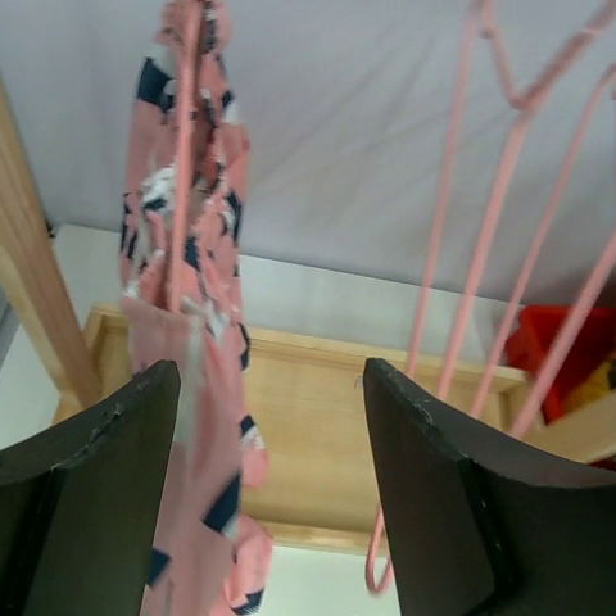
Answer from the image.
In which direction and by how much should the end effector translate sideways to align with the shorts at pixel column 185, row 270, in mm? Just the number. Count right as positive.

-37

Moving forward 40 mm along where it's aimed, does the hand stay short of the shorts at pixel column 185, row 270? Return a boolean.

true

